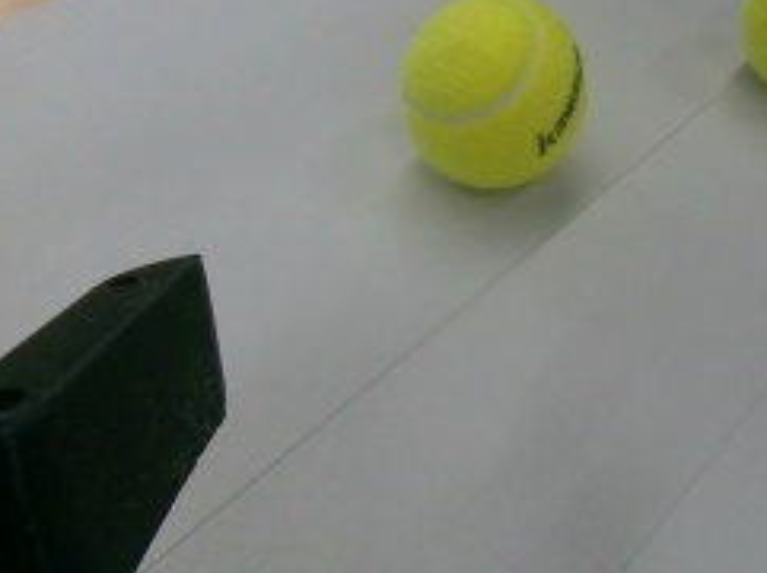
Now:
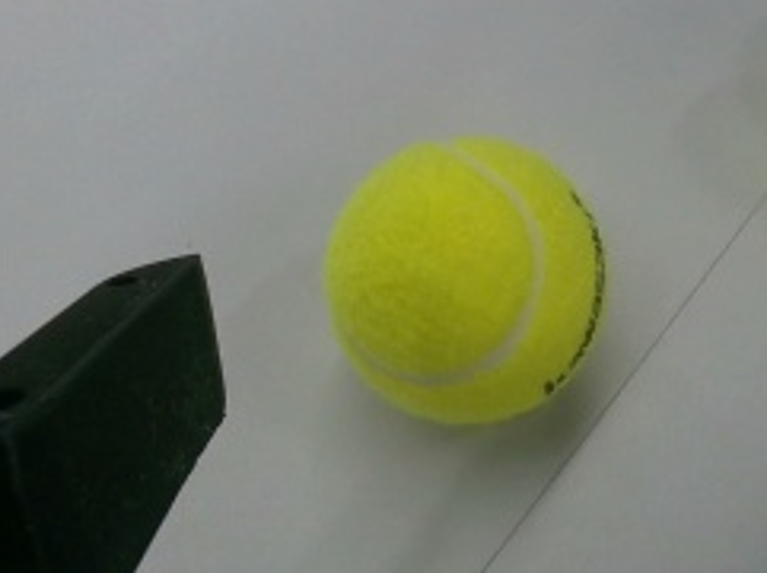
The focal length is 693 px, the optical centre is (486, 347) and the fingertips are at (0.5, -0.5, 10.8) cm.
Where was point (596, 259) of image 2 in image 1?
[576, 62]
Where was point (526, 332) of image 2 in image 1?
[527, 85]
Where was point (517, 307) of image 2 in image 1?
[522, 65]
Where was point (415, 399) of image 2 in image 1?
[452, 147]
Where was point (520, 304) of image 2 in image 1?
[524, 64]
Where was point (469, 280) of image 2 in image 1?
[493, 44]
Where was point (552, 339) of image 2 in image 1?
[544, 94]
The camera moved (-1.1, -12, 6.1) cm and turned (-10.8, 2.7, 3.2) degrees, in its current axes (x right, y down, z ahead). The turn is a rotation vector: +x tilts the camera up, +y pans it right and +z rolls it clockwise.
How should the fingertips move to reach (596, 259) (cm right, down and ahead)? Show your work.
Same point in image 1: (576, 62)
Lens distortion: small
Corrected for the turn = (576, 62) rotated by (10.8, -2.7, -3.2) degrees = (529, -108)
Parallax in y = -108 − 259 = -367 px
Pixels from centre = -108 − 347 = -455 px
Depth = (focal length × move down − pixels from centre × move ahead) / parallax = (693 × (-12) − (-455) × 6.1) / (-367) = (-8316 − (-2775.5)) / (-367) = -5540.5 / (-367) = 15.1 cm
Right of the camera = (x − centre x) × depth / focal length = (596 − 486) × 15.1 / 693 = 2.4 cm
Down from the camera = (y − centre y) × depth / focal length = (259 − 347) × 15.1 / 693 = -1.9 cm
From the fingertips = (right, down, depth) − fingertips = (2.4, -1.9, 15.1) − (0.5, -0.5, 10.8) = (1.9, -1.4, 4.3) cm
Is that point where the fingertips would close? no
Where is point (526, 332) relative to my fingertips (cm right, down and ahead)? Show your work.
Same point in image 1: (527, 85)
Lens distortion: small
Corrected for the turn = (527, 85) rotated by (10.8, -2.7, -3.2) degrees = (477, -79)
Parallax in y = -79 − 332 = -411 px
Pixels from centre = -79 − 347 = -426 px
Depth = (focal length × move down − pixels from centre × move ahead) / parallax = (693 × (-12) − (-426) × 6.1) / (-411) = (-8316 − (-2598.6)) / (-411) = -5717.4 / (-411) = 13.9 cm
Right of the camera = (x − centre x) × depth / focal length = (526 − 486) × 13.9 / 693 = 0.8 cm
Down from the camera = (y − centre y) × depth / focal length = (332 − 347) × 13.9 / 693 = -0.3 cm
From the fingertips = (right, down, depth) − fingertips = (0.8, -0.3, 13.9) − (0.5, -0.5, 10.8) = (0.3, 0.2, 3.1) cm
Is that point where the fingertips would close? no
